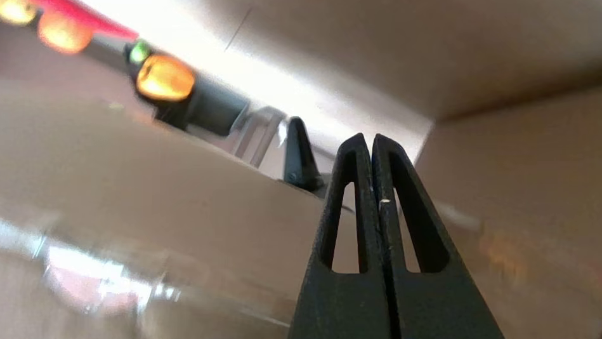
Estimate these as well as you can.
Input: Tell which is farther away: point (217,108) or point (594,56).
Output: Point (217,108).
Input: i need the depth for point (99,70)
Output: 105.1 centimetres.
Input: I want to know how far point (537,14) is from the camera.
Output: 19.4 centimetres.
Input: How much is the distance from point (537,14) to point (99,70)?
Output: 107.5 centimetres.
Input: Based on this photo, what's the distance between point (217,108) and point (594,56)?
Output: 84.6 centimetres.
